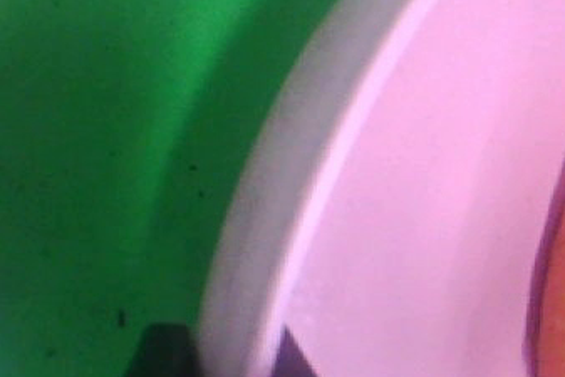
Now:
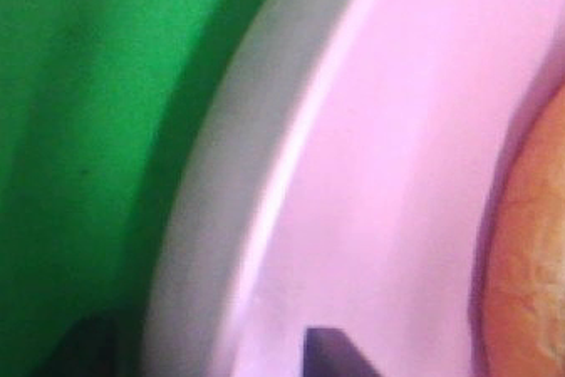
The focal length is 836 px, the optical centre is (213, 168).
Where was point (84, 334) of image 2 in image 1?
on the gripper
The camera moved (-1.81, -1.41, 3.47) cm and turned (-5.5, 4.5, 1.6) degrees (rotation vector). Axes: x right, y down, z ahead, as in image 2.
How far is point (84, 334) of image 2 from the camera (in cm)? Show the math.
In image 1: it moves with the camera, so can't triangulate
Estimated depth ≈ 10.9 cm
